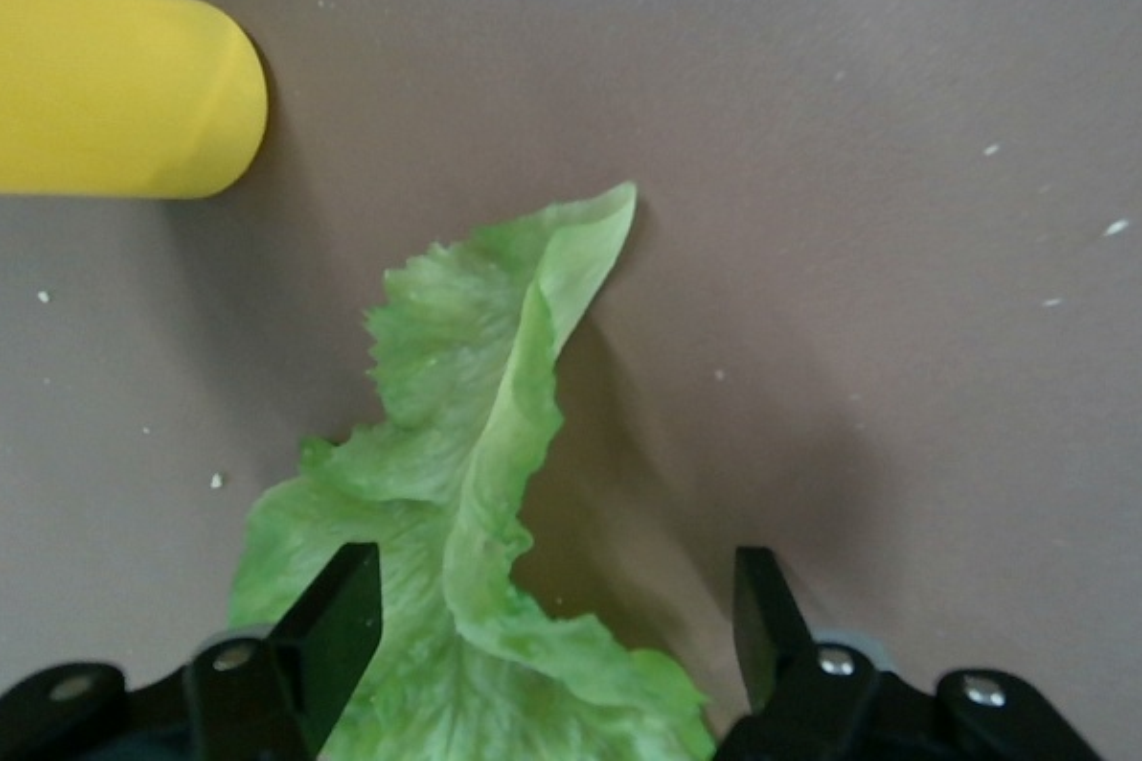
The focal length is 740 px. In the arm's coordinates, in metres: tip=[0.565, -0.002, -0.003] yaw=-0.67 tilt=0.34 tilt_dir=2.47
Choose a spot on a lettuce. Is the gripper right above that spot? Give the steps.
Lettuce: at (474, 675)
Spot straight below the gripper: (563, 574)
Error right in the picture ≈ -0.018 m
Error up in the picture ≈ -0.022 m
Picture right, in the arm's axes = (cos(yaw), sin(yaw)) = (cos(-0.67), sin(-0.67)) = (0.784, -0.621)
Picture up, in the arm's axes = (-sin(yaw), cos(yaw)) = (0.621, 0.784)
Move = error right * picture right + error up * picture up = -0.018 * (0.784, -0.621) + (-0.022) * (0.621, 0.784) = (-0.028, -0.006) m
New position = tip + move = (0.565, -0.002) + (-0.028, -0.006) = (0.537, -0.008) m
Distance to move = sqrt((-0.028)^2 + (-0.006)^2) = 0.029 m
Lined up (within 0.02 m)? 0.029 >= 0.02, so no
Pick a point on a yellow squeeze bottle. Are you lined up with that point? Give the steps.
Yellow squeeze bottle: at (129, 85)
Spot straight below the gripper: (563, 574)
Error right in the picture ≈ -0.070 m
Error up in the picture ≈ 0.105 m
Picture right, in the arm's axes = (cos(yaw), sin(yaw)) = (cos(-0.67), sin(-0.67)) = (0.784, -0.621)
Picture up, in the arm's axes = (-sin(yaw), cos(yaw)) = (0.621, 0.784)
Move = error right * picture right + error up * picture up = -0.070 * (0.784, -0.621) + 0.105 * (0.621, 0.784) = (0.010, 0.126) m
New position = tip + move = (0.565, -0.002) + (0.010, 0.126) = (0.575, 0.124) m
Distance to move = sqrt(0.010^2 + 0.126^2) = 0.126 m
Lined up (within 0.02 m)? 0.126 >= 0.02, so no
